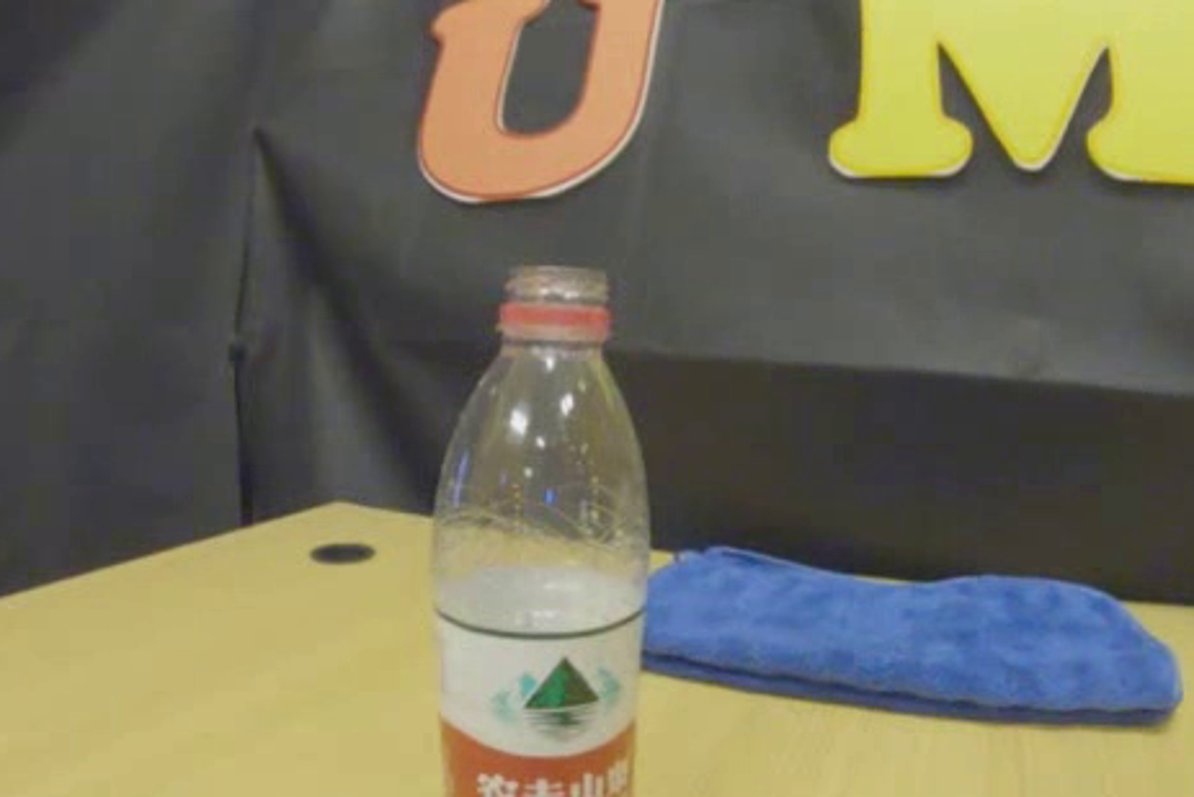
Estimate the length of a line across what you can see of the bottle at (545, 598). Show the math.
Physical size ≈ 5.6 cm
Edge pixels: (434, 598), (643, 598)
Apparent size = 643 − 434 = 209 px
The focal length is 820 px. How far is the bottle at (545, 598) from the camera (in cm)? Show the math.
Depth = focal length × physical size ÷ apparent size = 820 × 5.6 ÷ 209 = 22.0 cm
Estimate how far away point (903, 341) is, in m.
0.608
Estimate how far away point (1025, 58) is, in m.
0.539
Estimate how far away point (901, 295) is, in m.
0.608
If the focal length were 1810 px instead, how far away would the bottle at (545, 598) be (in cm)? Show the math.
Depth = focal length × physical size ÷ apparent size = 1810 × 5.6 ÷ 209 = 48.5 cm
